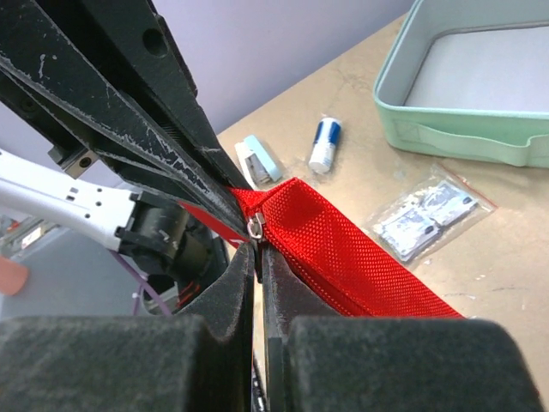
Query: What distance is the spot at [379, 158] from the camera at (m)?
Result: I'd estimate 0.506 metres.
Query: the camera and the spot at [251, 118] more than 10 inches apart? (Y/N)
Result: Y.
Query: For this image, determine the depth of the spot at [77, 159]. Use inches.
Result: Looks like 6.7 inches.
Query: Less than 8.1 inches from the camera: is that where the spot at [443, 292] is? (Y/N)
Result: N.
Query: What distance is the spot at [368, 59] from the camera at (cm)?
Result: About 61.9 centimetres.
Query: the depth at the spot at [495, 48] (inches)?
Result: Its depth is about 19.8 inches.
